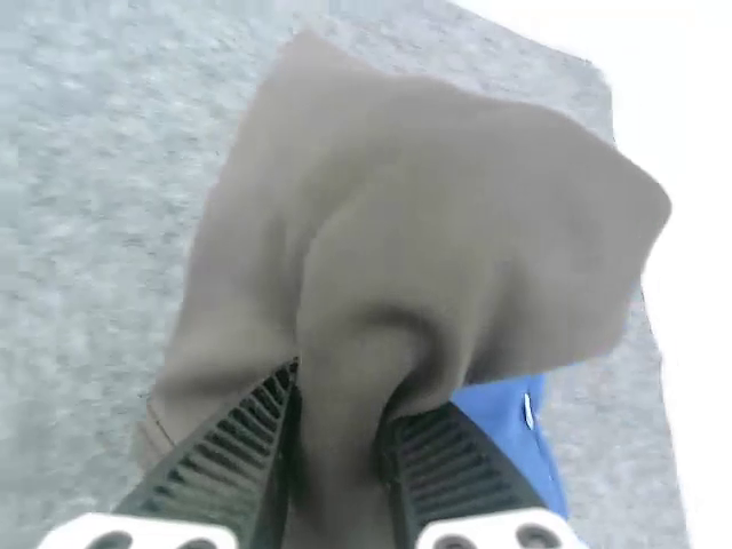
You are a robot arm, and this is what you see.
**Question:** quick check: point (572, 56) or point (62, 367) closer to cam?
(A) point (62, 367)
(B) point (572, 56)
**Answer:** A

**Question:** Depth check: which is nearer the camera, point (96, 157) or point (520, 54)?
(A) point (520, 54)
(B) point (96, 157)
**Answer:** B

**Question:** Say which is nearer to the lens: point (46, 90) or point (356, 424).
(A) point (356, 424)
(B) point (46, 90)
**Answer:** A

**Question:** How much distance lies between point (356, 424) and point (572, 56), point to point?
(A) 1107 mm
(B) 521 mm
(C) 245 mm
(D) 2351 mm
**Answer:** B

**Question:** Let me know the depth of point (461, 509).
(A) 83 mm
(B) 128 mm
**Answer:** A

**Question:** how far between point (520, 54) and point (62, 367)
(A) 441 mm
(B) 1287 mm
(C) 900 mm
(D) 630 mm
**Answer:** A

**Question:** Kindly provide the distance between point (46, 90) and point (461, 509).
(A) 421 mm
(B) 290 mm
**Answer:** B

